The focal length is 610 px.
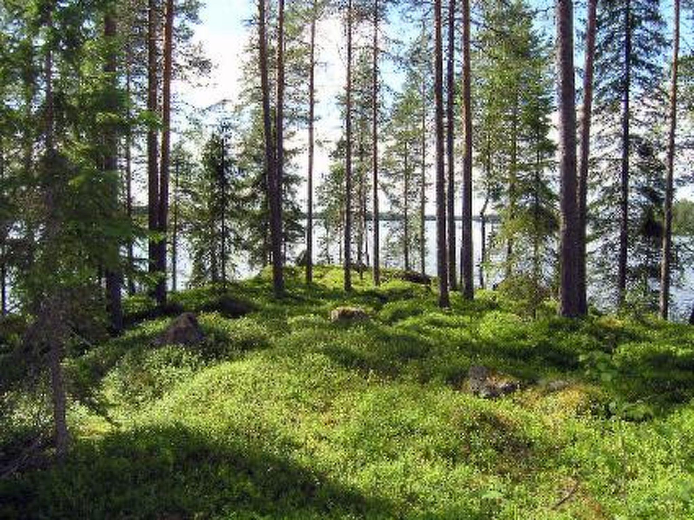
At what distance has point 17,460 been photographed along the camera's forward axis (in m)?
9.48

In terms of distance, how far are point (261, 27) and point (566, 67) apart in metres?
13.5

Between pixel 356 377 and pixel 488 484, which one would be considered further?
pixel 356 377

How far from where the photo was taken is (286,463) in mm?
9430

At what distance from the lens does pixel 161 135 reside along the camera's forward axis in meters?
23.5

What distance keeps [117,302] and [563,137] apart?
13649 millimetres

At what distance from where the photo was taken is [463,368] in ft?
42.0

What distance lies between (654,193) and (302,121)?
17.9 meters

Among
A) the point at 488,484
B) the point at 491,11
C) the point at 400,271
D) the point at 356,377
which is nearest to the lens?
the point at 488,484

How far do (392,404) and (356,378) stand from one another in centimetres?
161

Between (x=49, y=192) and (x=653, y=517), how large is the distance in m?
9.29

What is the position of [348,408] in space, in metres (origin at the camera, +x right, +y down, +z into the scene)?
(0.02, 2.74, 11.30)

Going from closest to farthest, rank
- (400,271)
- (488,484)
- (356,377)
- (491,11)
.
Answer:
(488,484) < (356,377) < (491,11) < (400,271)

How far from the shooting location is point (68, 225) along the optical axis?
9.05 meters

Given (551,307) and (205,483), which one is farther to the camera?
(551,307)

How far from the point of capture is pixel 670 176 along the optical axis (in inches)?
971

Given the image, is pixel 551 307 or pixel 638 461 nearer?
pixel 638 461

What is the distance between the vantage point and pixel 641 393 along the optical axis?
11102 mm

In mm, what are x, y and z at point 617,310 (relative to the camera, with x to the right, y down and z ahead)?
(8860, 1668, 20031)

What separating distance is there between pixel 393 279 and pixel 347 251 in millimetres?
7092

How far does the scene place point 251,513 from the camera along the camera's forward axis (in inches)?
317

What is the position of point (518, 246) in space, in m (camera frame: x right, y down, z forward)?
(6.16, -0.47, 21.97)

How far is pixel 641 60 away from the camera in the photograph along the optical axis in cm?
2378
